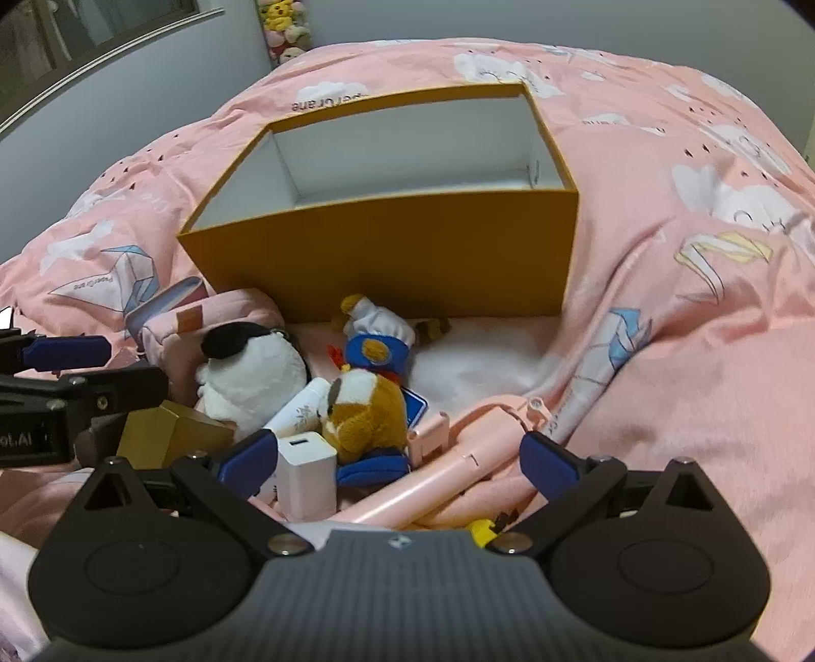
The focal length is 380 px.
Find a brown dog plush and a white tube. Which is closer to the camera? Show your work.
Brown dog plush: at (367, 413), depth: about 22.6 cm
White tube: at (296, 408), depth: about 26.0 cm
Comparison: 22.6 < 26.0
Closer to the camera: brown dog plush
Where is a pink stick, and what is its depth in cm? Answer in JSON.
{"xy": [459, 459], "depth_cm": 23.2}
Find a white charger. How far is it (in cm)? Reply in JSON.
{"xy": [308, 471], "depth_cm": 22.0}
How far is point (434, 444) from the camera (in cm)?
23.7
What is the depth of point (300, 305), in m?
0.313
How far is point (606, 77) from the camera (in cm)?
70.8
